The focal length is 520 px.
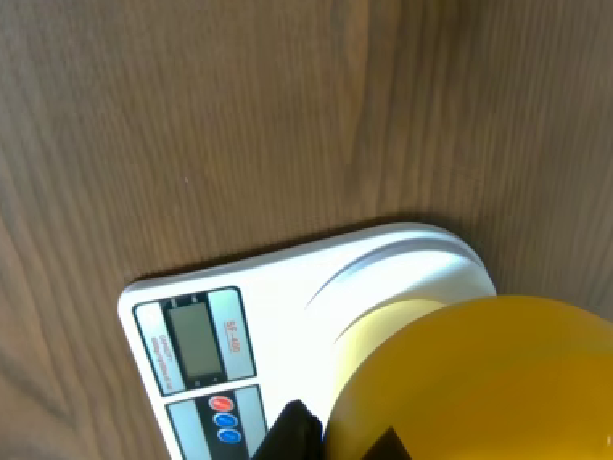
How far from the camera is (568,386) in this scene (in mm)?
91

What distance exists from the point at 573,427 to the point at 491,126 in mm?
241

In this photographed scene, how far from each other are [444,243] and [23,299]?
22.5 centimetres

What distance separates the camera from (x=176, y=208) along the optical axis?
0.871 ft

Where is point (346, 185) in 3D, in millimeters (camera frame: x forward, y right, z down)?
(292, 23, -24)

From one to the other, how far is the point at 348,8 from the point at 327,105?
46 millimetres

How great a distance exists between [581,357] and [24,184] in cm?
23.2

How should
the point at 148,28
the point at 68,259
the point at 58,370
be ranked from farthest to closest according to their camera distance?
the point at 58,370 > the point at 68,259 > the point at 148,28

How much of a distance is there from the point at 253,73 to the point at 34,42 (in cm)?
9.0

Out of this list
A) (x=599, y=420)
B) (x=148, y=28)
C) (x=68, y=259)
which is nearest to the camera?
(x=599, y=420)

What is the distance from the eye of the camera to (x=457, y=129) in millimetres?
299

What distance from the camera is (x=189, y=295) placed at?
0.883 feet

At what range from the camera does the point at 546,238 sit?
1.198 ft

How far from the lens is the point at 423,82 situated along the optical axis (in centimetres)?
27.8

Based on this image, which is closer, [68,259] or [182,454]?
[68,259]

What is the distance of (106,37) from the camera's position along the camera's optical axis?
22.2 centimetres

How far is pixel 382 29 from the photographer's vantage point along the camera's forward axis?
0.258 m

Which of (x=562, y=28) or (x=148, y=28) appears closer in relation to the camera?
(x=148, y=28)

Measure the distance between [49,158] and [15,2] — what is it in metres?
0.063

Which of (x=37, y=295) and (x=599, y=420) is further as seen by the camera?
(x=37, y=295)

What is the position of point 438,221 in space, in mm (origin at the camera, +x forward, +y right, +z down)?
(326, 83, -5)

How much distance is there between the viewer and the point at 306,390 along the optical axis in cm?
30.5

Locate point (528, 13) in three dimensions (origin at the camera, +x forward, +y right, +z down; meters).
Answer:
(0.280, 0.121, -0.117)
